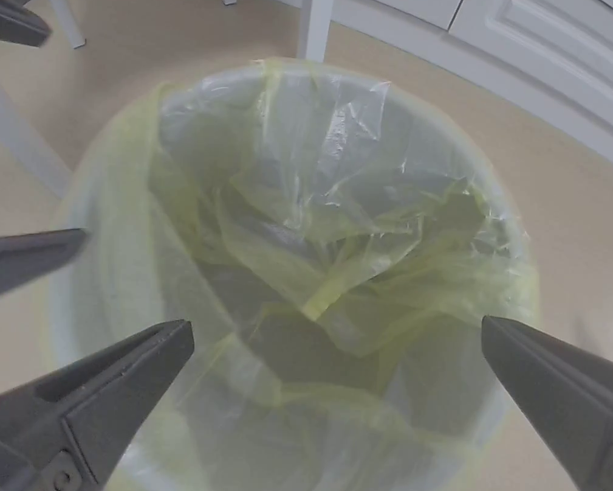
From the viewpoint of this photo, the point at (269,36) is 50 centimetres away.
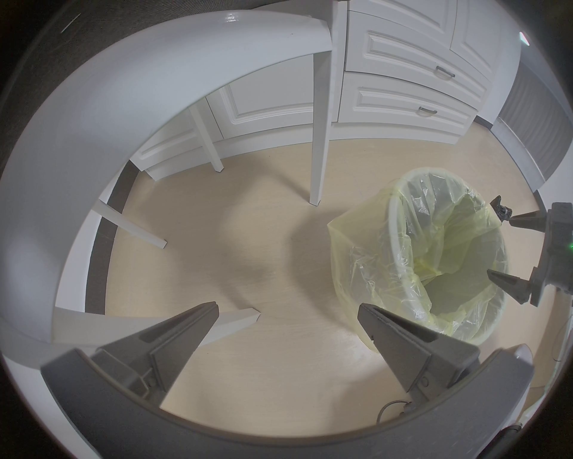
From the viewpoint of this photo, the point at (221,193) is 48 centimetres away.
